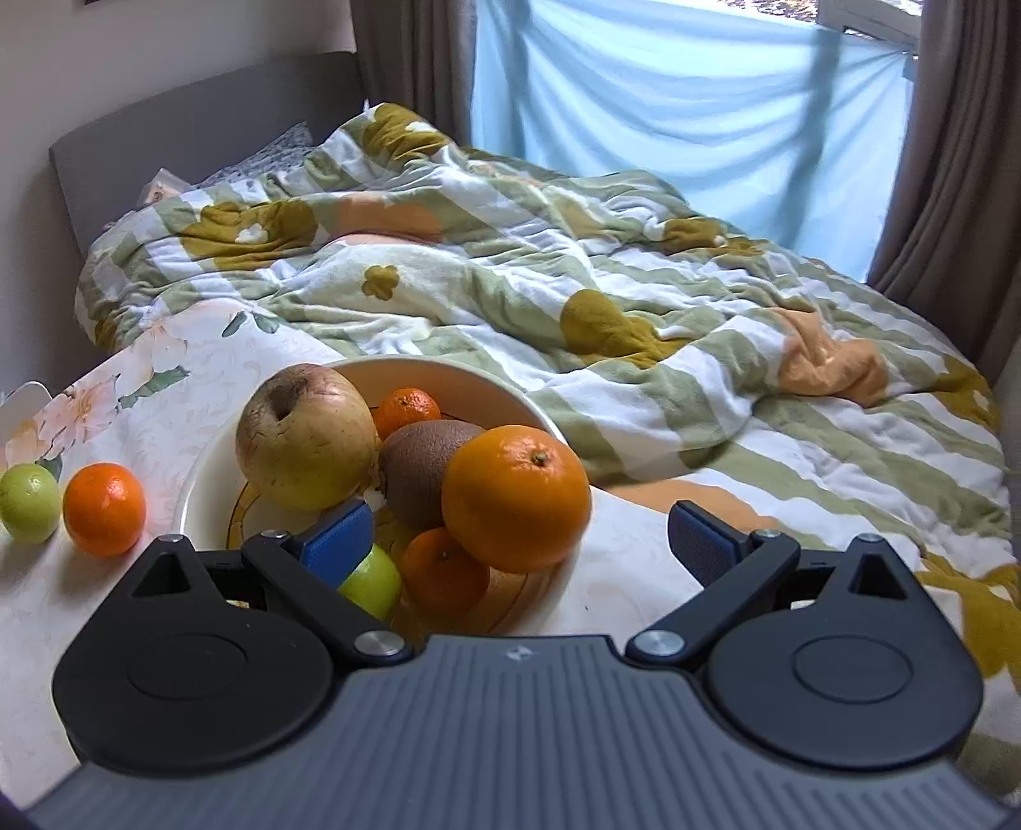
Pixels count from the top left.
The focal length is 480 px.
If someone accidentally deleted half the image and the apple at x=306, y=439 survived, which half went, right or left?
right

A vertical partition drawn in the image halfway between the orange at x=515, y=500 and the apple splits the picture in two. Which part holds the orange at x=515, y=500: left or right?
right

